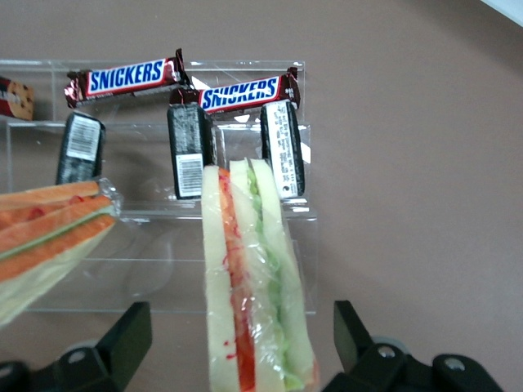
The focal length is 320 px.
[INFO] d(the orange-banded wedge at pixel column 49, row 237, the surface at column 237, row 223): 11 cm
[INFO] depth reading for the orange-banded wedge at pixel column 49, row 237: 19 cm
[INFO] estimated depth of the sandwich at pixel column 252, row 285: 16 cm
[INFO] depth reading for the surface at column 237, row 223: 19 cm
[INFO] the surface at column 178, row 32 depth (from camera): 38 cm
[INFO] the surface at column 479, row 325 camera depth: 39 cm
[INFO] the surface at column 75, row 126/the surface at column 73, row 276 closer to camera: the surface at column 75, row 126
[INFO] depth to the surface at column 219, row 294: 16 cm
